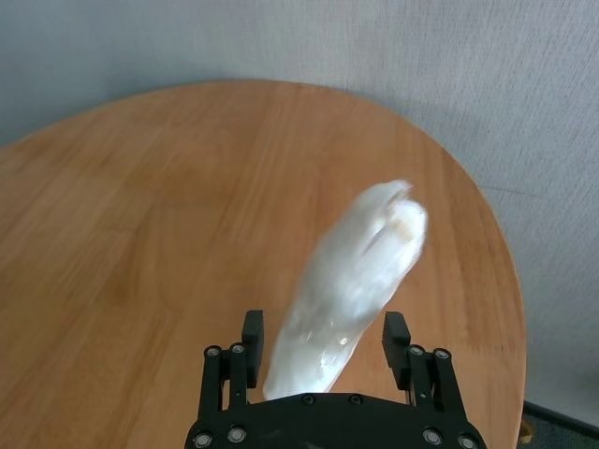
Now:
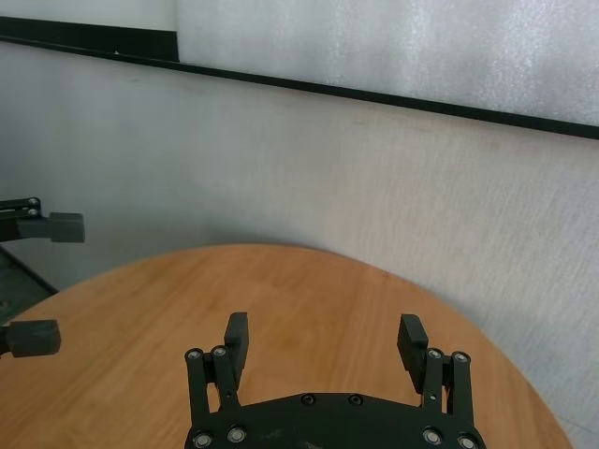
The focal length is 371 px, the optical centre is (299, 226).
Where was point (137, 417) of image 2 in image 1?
[33, 275]
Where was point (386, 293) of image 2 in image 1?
[297, 103]
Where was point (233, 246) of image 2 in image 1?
[128, 99]
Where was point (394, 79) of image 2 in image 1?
out of view
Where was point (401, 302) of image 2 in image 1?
[314, 108]
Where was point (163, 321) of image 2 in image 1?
[54, 186]
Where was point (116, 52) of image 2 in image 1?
out of view
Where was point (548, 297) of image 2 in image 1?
[465, 57]
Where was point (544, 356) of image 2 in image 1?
[470, 129]
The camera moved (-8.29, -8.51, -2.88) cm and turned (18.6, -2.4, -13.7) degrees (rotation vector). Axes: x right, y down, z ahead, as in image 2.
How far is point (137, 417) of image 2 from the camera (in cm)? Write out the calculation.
Same point in image 1: (33, 275)
Lens distortion: small
Corrected for the turn = (33, 275) rotated by (-18.6, 2.4, 13.7) degrees = (20, 334)
Shift in x = 20 − 137 = -117 px
Pixels from centre = 20 − 299 = -279 px
Depth = (focal length × move right − pixels from centre × move ahead) / shift = (371 × (-8.29) − (-279) × (-2.88)) / (-117) = (-3075.59 − 803.52) / (-117) = -3879.11 / (-117) = 33.2 cm
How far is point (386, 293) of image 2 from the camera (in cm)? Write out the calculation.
Same point in image 1: (297, 103)
Lens distortion: small
Corrected for the turn = (297, 103) rotated by (-18.6, 2.4, 13.7) degrees = (326, 231)
Shift in y = 231 − 293 = -62 px
Pixels from centre = 231 − 226 = 5 px
Depth = (focal length × move down − pixels from centre × move ahead) / shift = (371 × (-8.51) − 5 × (-2.88)) / (-62) = (-3157.21 − (-14.4)) / (-62) = -3142.81 / (-62) = 50.7 cm
